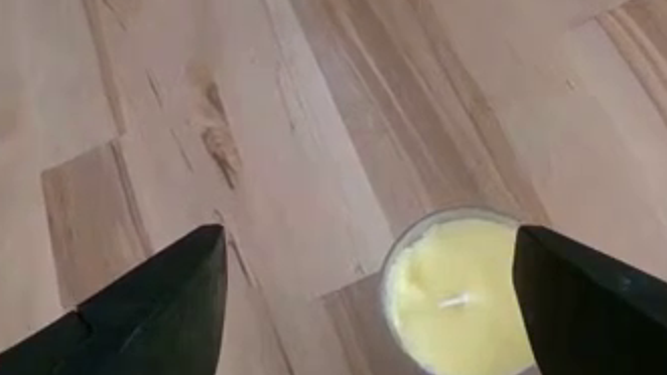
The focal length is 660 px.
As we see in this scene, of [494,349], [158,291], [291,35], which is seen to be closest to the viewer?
[158,291]

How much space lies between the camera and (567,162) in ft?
0.77

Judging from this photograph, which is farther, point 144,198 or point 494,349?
point 144,198

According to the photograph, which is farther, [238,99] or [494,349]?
[238,99]

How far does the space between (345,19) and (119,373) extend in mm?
234

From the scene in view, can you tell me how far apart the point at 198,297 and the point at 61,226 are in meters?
0.21

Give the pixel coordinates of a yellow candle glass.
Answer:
[468, 301]

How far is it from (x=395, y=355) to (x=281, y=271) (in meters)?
0.05

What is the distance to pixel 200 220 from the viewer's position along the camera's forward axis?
261 millimetres

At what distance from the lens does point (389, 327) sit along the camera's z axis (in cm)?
19.5

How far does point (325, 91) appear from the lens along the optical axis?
0.27 meters

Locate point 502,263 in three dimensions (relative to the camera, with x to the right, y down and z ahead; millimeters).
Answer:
(49, 22, 192)

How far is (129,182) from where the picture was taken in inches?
10.82

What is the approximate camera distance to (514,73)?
0.25 m

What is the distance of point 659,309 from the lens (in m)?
0.08

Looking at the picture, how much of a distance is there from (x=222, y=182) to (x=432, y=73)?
95mm

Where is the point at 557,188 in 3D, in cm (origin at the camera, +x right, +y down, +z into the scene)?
(7.9, 0.0, 23.1)

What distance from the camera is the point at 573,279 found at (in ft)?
0.29
